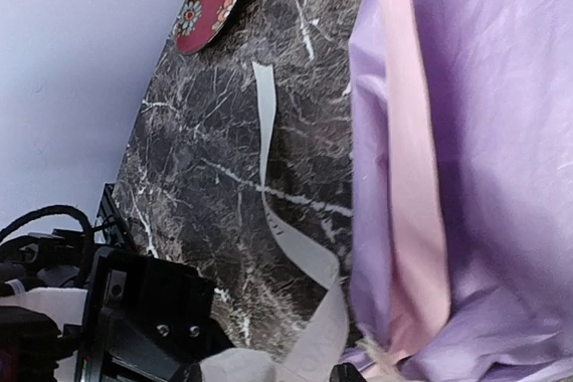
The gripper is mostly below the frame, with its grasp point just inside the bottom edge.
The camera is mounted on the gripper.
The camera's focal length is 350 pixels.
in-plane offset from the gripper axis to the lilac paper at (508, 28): 0.088 metres right; 0.105 metres up
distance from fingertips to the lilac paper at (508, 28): 0.146 metres
